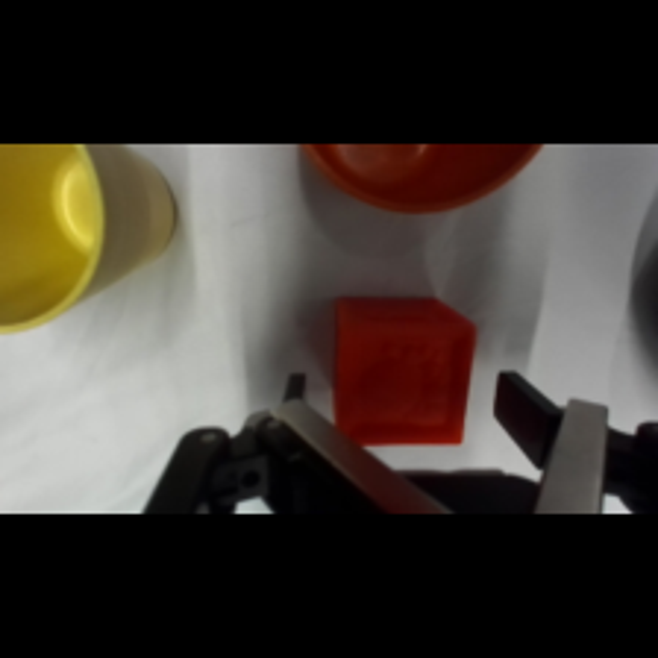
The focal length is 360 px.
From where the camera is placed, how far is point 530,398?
123mm

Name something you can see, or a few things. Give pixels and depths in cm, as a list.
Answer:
- desk (236, 324): 19.1 cm
- orange cup (418, 168): 16.8 cm
- red cube (400, 368): 15.1 cm

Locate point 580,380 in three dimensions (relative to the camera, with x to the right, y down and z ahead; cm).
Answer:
(14.4, 2.7, 20.5)

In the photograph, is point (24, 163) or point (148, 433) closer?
point (24, 163)

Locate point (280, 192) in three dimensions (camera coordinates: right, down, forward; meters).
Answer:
(-0.024, -0.069, 0.173)

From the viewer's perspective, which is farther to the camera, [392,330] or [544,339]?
[544,339]

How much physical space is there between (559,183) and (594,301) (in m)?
0.07

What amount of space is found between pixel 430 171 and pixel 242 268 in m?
0.10

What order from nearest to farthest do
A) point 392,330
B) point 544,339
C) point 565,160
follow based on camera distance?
point 392,330 → point 565,160 → point 544,339

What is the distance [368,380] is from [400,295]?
59 millimetres

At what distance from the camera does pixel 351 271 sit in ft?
0.61

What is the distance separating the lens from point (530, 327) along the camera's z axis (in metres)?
0.20

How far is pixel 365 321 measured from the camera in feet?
0.50

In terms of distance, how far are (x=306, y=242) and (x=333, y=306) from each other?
36 millimetres

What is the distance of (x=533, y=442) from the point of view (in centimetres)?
12.2

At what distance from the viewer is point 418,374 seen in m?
0.15

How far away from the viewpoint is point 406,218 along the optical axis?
7.02 inches

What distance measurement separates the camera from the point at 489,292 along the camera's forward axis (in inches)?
7.46
